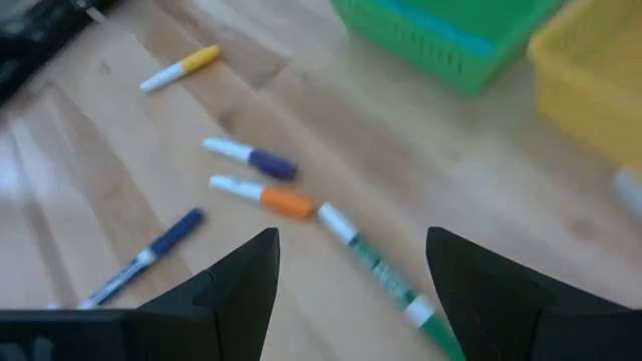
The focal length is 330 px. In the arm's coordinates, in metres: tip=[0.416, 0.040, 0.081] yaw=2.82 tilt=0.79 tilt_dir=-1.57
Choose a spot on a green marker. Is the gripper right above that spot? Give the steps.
Green marker: pixel (381, 270)
Spot straight below the gripper: (385, 267)
Offset right in the image ≈ -0.002 m
Offset up in the image ≈ -0.001 m
Image right, in the arm's axes = (cos(yaw), sin(yaw)) = (cos(2.82), sin(2.82)) = (-0.949, 0.316)
Image up, in the arm's axes = (-sin(yaw), cos(yaw)) = (-0.316, -0.949)
Move = offset right · image right + offset up · image up = -0.002 · (-0.949, 0.316) + (-0.001) · (-0.316, -0.949) = (0.002, 0.000) m
Target = tip + move = (0.416, 0.040) + (0.002, 0.000) = (0.418, 0.040) m
Length of the move = √(0.002² + 0.000²) = 0.002 m
Lined up (within 0.02 m)? 0.002 < 0.02, so yes
